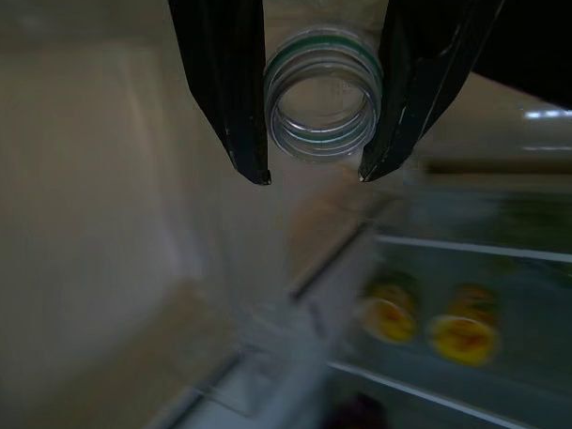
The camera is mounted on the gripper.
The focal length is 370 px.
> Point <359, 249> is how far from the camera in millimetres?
~613 mm
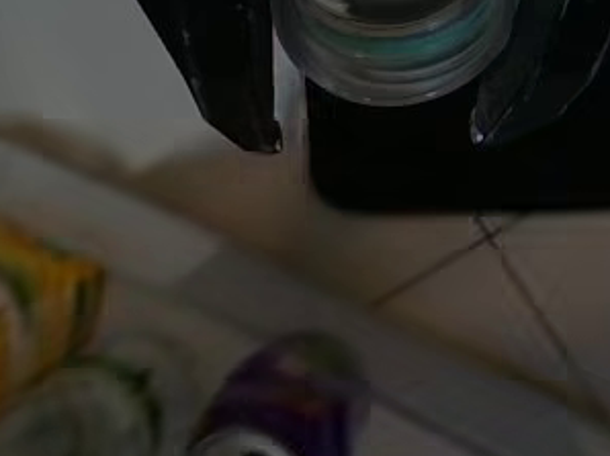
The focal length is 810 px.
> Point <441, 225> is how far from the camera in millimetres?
~740 mm
